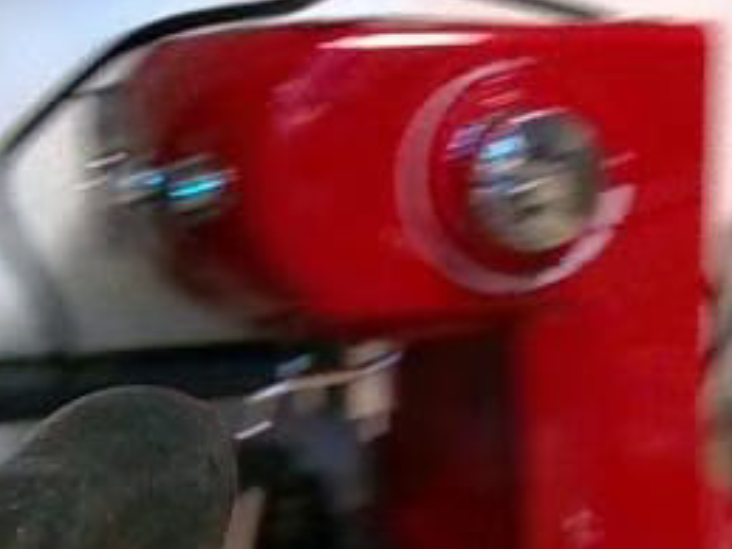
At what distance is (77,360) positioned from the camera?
44.2cm

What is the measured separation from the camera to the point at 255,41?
368mm

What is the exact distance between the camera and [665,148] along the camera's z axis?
38.6cm

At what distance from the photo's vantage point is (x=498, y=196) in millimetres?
363

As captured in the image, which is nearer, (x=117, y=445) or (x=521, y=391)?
(x=117, y=445)

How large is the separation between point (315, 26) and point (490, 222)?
0.081 meters

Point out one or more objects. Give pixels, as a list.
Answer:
- red espresso machine (470, 383)

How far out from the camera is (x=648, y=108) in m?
0.382

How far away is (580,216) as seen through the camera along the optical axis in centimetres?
37.2

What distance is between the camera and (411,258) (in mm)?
367

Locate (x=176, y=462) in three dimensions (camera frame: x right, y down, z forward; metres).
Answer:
(-0.014, 0.014, 0.087)

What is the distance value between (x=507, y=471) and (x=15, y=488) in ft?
1.142

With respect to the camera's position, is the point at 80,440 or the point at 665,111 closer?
the point at 80,440

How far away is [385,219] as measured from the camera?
0.362m

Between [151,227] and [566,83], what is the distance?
0.146m

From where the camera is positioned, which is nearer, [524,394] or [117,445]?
[117,445]

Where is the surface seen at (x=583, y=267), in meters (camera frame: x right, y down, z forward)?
(0.074, -0.002, 0.385)

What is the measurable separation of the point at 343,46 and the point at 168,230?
0.282 feet
